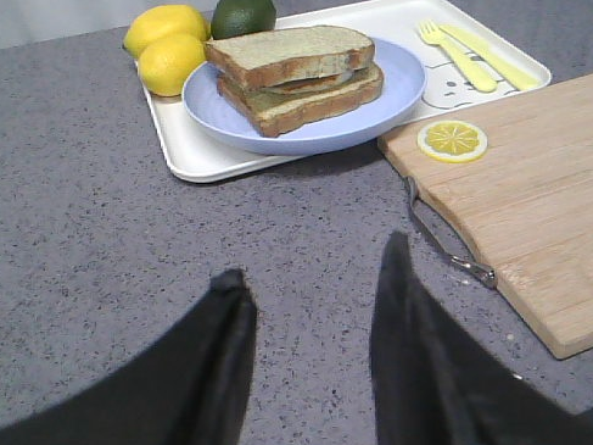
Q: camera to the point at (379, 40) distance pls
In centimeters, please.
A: 59.1 centimeters.
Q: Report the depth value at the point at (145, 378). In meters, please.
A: 0.079 meters.
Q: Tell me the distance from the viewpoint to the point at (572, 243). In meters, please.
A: 0.394 meters.
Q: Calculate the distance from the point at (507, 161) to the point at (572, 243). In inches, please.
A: 3.7 inches.
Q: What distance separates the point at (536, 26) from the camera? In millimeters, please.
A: 672 millimeters.
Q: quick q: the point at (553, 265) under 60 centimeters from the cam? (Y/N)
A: Y.
